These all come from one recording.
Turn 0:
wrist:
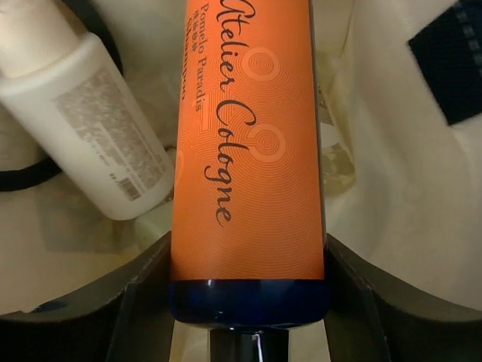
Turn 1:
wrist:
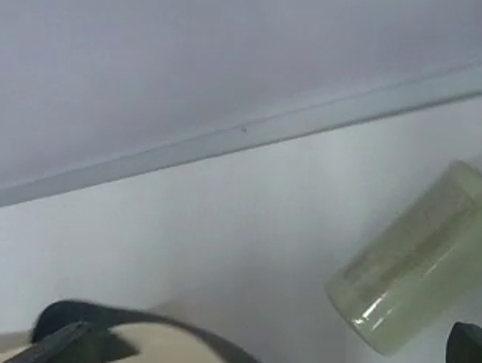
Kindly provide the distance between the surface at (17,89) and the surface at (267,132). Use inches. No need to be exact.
Roughly 8 in in a straight line.
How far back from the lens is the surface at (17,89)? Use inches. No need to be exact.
Looks like 18 in.
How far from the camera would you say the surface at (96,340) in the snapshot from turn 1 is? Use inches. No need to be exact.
Maybe 6 in.
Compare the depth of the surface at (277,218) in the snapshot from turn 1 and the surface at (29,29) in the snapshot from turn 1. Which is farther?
The surface at (277,218) in the snapshot from turn 1, I'd say.
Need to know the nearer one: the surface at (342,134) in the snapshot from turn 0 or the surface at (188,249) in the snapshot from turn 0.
The closer one is the surface at (188,249) in the snapshot from turn 0.
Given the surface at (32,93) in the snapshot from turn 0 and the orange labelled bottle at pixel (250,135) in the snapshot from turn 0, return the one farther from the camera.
The more distant is the surface at (32,93) in the snapshot from turn 0.
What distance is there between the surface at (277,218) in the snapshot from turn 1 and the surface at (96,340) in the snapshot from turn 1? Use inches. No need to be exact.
Approximately 13 in.
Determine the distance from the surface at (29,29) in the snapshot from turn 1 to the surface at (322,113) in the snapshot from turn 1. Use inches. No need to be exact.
They're about 9 in apart.
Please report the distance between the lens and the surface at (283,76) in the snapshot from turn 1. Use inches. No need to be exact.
The camera is 19 in from the surface at (283,76) in the snapshot from turn 1.
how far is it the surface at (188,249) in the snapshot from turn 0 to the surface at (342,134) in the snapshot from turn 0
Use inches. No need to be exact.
Straight line: 8 in.
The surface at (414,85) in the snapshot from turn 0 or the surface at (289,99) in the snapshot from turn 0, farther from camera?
The surface at (414,85) in the snapshot from turn 0 lies farther out.
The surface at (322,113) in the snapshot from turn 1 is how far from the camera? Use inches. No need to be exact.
Approximately 19 in.
